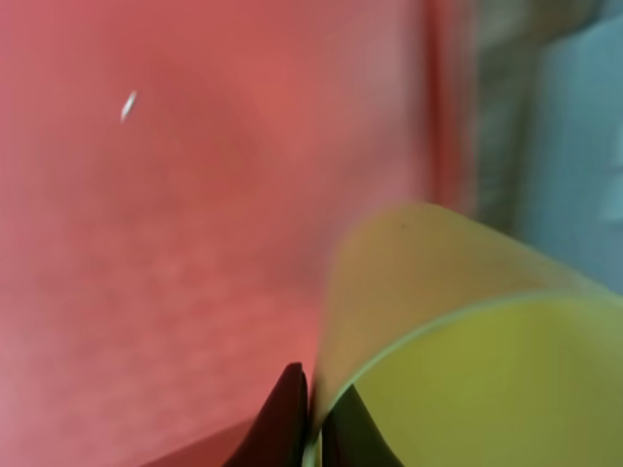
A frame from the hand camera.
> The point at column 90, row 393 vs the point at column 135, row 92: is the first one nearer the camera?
No
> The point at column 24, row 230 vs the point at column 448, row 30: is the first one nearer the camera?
Yes
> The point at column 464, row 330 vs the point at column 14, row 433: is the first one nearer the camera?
Yes
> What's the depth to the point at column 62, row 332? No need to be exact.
About 7 inches
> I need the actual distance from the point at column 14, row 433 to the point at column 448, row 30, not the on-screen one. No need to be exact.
About 10 inches
